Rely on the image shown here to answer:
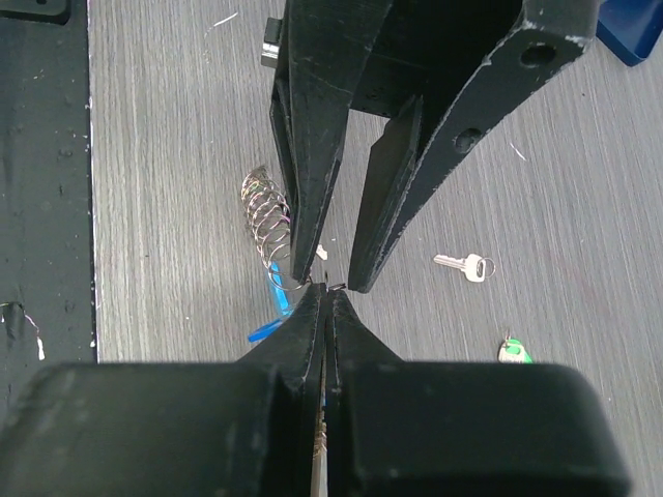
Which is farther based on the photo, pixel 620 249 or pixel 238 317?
pixel 620 249

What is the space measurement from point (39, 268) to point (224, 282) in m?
0.117

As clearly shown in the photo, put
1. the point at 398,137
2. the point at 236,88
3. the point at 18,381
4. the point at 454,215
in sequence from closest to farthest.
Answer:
the point at 398,137, the point at 18,381, the point at 236,88, the point at 454,215

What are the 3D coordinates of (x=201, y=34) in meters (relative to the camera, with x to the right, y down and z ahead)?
(-0.104, -0.169, 0.318)

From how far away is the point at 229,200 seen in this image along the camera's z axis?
1.000ft

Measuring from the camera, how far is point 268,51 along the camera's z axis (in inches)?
6.39

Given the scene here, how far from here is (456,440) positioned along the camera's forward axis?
0.030 metres

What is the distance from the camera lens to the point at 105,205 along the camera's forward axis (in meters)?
0.279

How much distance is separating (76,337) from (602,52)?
0.580 metres

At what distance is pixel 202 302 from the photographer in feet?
0.946

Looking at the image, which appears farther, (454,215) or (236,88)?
(454,215)

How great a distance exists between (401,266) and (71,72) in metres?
0.285

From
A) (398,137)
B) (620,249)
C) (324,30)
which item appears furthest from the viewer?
(620,249)

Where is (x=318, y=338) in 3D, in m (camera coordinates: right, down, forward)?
(-0.003, 0.021, 0.094)

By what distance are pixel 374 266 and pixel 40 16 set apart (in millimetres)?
304

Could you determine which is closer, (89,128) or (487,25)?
(487,25)

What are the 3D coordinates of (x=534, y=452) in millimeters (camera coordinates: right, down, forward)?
(15, 15, 30)

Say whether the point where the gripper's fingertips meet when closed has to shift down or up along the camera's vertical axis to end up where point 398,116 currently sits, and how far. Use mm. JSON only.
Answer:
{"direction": "up", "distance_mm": 66}

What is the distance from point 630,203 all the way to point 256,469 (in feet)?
1.693

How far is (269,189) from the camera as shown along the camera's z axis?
12.39 inches

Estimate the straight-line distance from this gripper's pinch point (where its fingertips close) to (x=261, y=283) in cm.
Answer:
16.1

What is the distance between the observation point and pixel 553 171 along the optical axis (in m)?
0.405

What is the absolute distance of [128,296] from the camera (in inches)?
10.81

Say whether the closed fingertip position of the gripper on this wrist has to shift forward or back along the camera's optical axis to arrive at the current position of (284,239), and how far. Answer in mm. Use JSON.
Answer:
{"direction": "forward", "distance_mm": 163}

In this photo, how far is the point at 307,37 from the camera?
0.099m

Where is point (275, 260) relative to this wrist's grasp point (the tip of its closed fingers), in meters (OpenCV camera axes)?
(-0.041, -0.009, 0.158)
